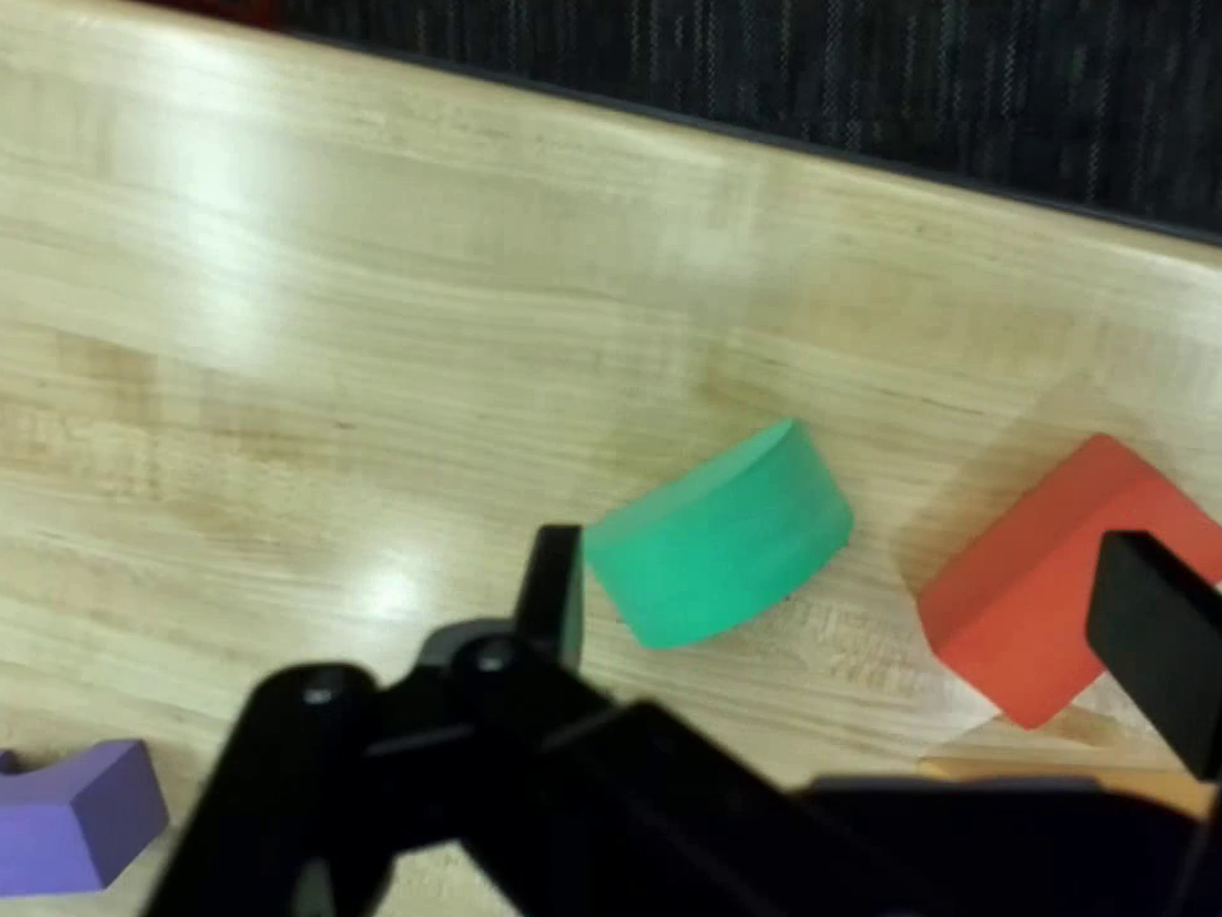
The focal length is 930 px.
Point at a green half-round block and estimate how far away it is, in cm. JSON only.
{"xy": [703, 552], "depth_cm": 25.4}
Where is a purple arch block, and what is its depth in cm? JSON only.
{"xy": [1, 832], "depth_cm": 31.5}
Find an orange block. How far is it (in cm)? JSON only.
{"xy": [1003, 600], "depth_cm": 25.1}
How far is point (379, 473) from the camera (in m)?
0.304
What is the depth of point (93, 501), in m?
0.320
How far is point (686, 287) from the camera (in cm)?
27.6
